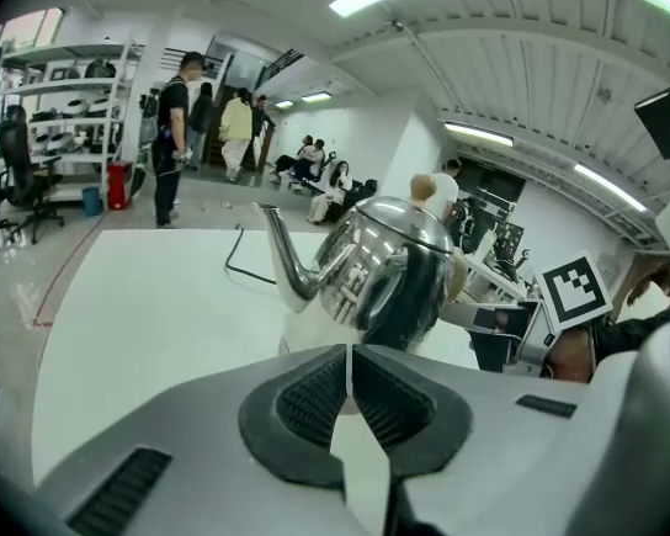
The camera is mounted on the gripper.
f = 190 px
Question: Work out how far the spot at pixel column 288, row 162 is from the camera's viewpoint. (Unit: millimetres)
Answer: 3463 millimetres.

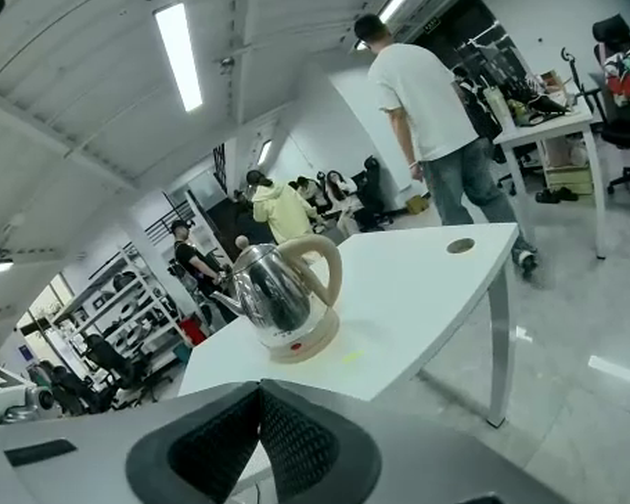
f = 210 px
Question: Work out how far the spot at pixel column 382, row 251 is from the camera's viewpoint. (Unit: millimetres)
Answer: 612 millimetres.

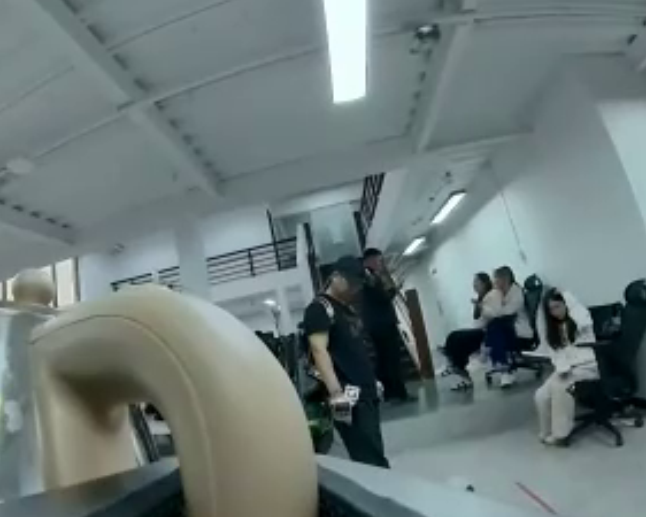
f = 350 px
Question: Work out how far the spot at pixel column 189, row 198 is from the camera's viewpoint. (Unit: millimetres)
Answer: 3438 millimetres.

